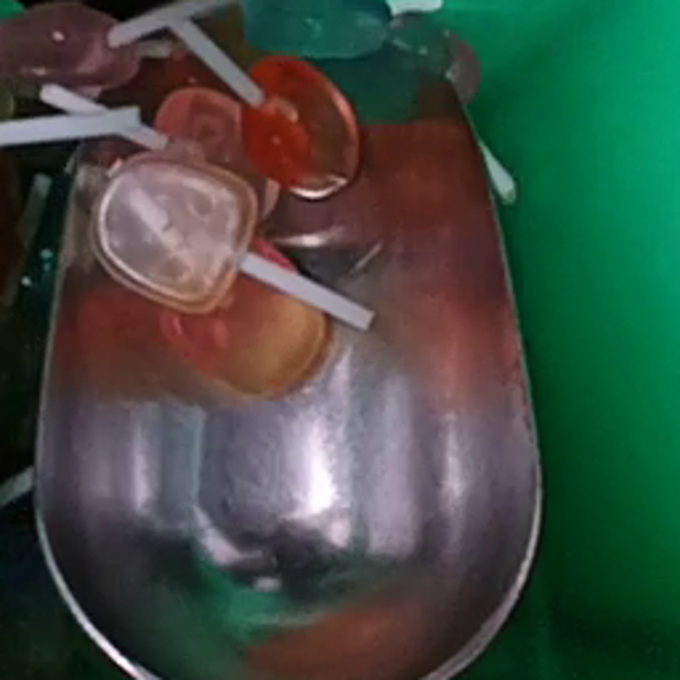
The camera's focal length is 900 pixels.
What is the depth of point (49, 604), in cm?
13.1
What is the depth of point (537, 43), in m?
0.137
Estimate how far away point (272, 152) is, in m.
0.110
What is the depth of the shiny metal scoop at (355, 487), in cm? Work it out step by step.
Actual size ≈ 5.8 cm
Edge pixels: (45, 548), (538, 452)
Apparent size = sqrt((538 - 45)^2 + (548 - 452)^2) = 502 px
Distance = focal length * actual size / apparent size = 900 * 5.8 / 502 = 10.4 cm
